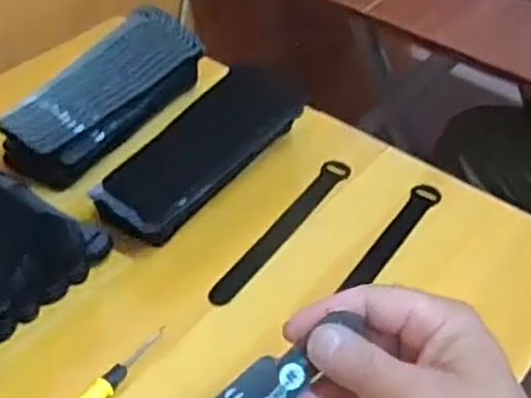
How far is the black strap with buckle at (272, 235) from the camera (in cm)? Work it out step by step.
Edge pixels: (342, 163), (210, 303)
Physical span ≈ 16.5 cm
Apparent span = √((342 - 210)² + (303 - 163)²) = 192 px
Focal length ≈ 700 px
Depth = focal length · physical span / apparent span = 700 · 16.5 / 192 = 60.2 cm
